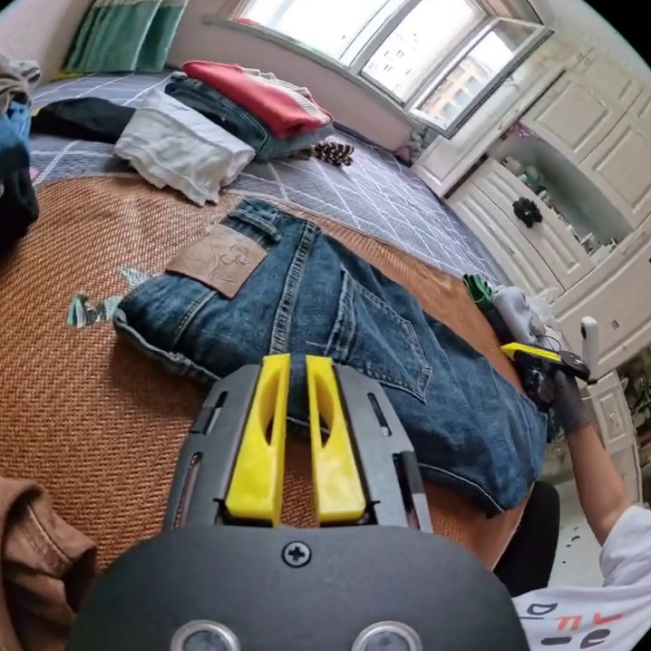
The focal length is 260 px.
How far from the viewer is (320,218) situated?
0.63m

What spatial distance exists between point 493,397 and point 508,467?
0.918ft

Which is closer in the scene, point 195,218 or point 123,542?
point 123,542

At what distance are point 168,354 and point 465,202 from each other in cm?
283.4

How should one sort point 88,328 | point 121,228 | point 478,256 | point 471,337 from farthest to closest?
point 478,256, point 471,337, point 121,228, point 88,328

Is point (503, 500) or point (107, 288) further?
point (503, 500)

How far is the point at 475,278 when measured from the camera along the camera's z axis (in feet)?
3.79

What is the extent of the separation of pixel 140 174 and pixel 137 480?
0.51 meters

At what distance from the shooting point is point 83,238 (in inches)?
9.32

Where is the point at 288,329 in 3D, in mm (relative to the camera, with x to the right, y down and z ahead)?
(-40, 4, 279)

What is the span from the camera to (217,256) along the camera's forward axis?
0.28 m

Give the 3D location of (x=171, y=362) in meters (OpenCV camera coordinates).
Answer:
(-0.131, 0.029, 0.192)

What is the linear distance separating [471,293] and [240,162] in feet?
3.67

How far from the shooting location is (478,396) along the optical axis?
579 mm

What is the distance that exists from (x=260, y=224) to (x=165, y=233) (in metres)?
0.14

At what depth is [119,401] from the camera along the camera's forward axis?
0.17 meters

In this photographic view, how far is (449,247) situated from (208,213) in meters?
1.51

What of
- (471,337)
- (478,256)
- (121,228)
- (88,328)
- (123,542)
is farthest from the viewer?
(478,256)

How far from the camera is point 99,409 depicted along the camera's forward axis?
15.8 cm

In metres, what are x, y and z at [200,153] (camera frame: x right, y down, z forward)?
(-0.233, -0.349, 0.410)

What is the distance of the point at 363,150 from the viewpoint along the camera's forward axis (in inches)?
80.86

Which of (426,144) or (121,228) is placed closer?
(121,228)

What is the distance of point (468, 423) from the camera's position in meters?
0.38
